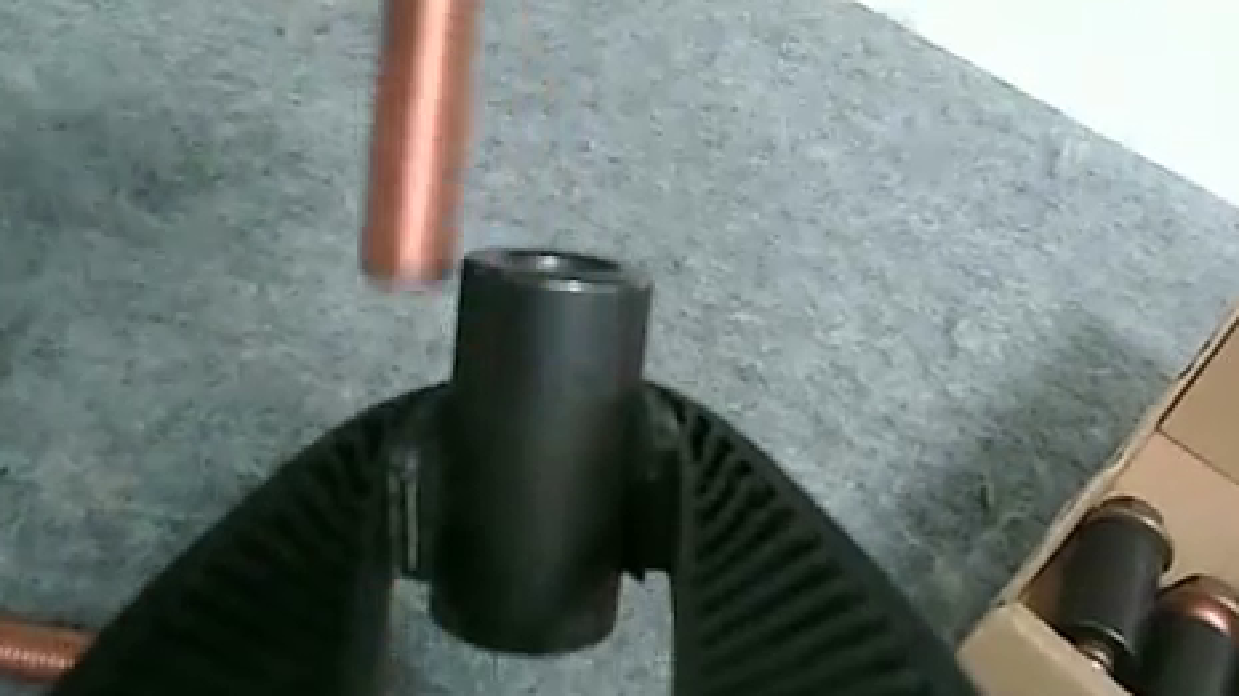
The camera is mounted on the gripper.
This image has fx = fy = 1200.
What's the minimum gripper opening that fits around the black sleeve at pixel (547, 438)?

0.8 in

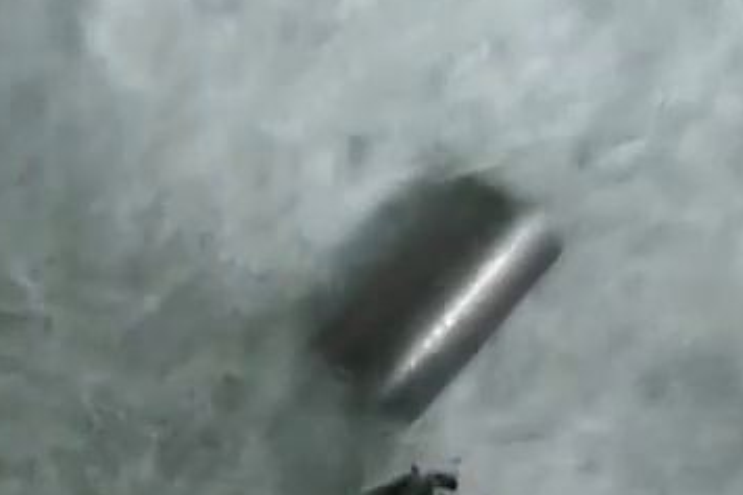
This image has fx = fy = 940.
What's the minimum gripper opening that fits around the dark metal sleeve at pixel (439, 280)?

1.4 in

